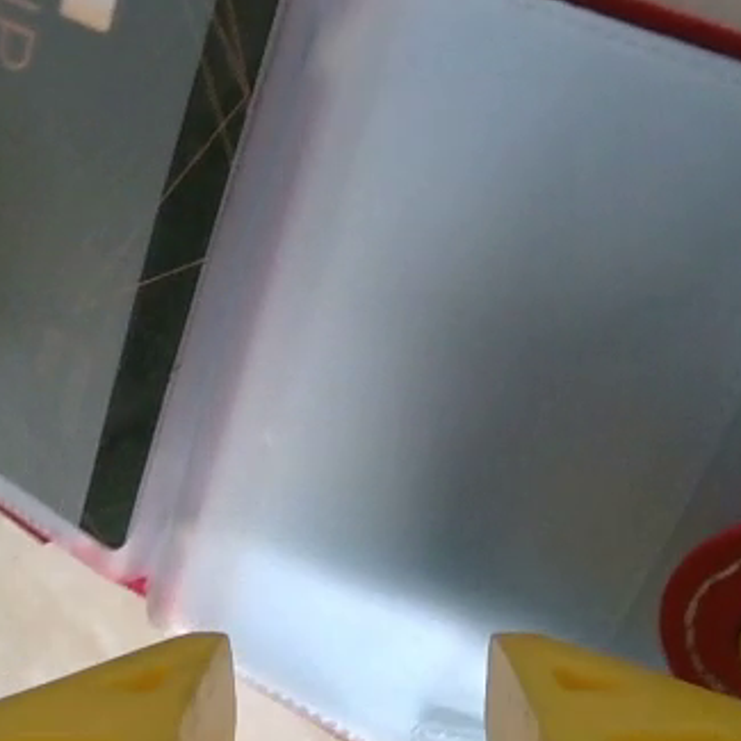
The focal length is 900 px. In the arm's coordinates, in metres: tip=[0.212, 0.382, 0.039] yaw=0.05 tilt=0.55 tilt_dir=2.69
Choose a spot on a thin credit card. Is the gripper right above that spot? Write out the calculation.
Thin credit card: at (78, 99)
Spot straight below the gripper: (446, 587)
Gap right in the picture ≈ -0.051 m
Gap up in the picture ≈ 0.061 m
Picture right, in the arm's axes = (cos(yaw), sin(yaw)) = (cos(0.05), sin(0.05)) = (0.999, 0.050)
Picture up, in the arm's axes = (-sin(yaw), cos(yaw)) = (-0.050, 0.999)
Move = gap right × picture right + gap up × picture up = -0.051 × (0.999, 0.050) + 0.061 × (-0.050, 0.999) = (-0.054, 0.058) m
Target = tip + move = (0.212, 0.382) + (-0.054, 0.058) = (0.158, 0.440) m
Length of the move = √((-0.054)² + 0.058²) = 0.079 m
Lined up (within 0.02 m)? 0.079 ≥ 0.02, so no
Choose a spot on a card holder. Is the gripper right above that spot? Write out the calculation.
Card holder: at (587, 281)
Spot straight below the gripper: (446, 587)
Gap right in the picture ≈ 0.016 m
Gap up in the picture ≈ 0.039 m
Picture right, in the arm's axes = (cos(yaw), sin(yaw)) = (cos(0.05), sin(0.05)) = (0.999, 0.050)
Picture up, in the arm's axes = (-sin(yaw), cos(yaw)) = (-0.050, 0.999)
Move = gap right × picture right + gap up × picture up = 0.016 × (0.999, 0.050) + 0.039 × (-0.050, 0.999) = (0.014, 0.040) m
Target = tip + move = (0.212, 0.382) + (0.014, 0.040) = (0.226, 0.422) m
Length of the move = √(0.014² + 0.040²) = 0.042 m
Lined up (within 0.02 m)? 0.042 ≥ 0.02, so no
